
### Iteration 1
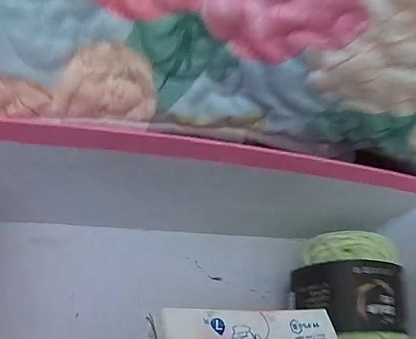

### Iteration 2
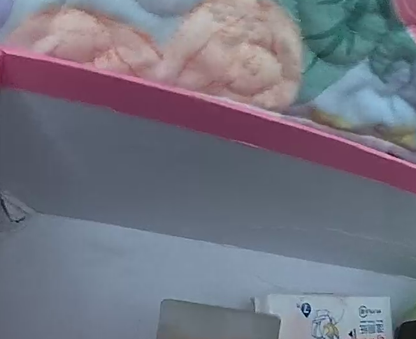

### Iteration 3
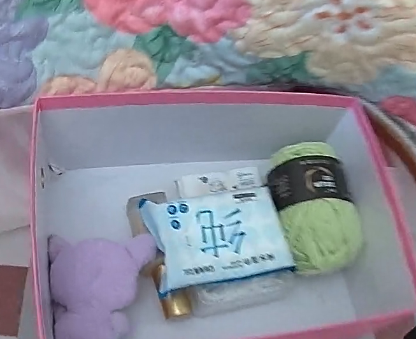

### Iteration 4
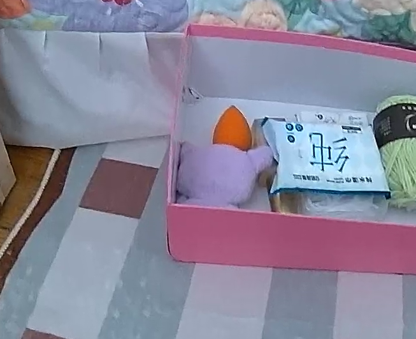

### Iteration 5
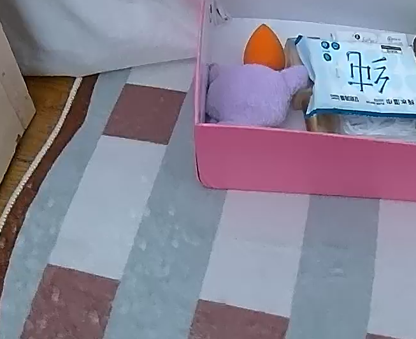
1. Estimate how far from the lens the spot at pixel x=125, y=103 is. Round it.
Roughly 46 centimetres.
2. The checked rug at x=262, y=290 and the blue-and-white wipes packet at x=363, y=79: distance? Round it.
Roughly 20 centimetres.
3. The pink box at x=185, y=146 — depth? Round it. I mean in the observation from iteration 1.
Roughly 20 centimetres.
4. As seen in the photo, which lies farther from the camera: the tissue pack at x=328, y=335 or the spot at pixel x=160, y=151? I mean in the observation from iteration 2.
The tissue pack at x=328, y=335.
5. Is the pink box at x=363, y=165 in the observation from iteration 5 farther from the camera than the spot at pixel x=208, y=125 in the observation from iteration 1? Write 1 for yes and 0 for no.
1
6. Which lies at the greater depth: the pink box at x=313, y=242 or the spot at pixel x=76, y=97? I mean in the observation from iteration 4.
The spot at pixel x=76, y=97.
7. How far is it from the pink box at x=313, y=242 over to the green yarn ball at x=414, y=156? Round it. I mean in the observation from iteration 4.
Roughly 14 centimetres.
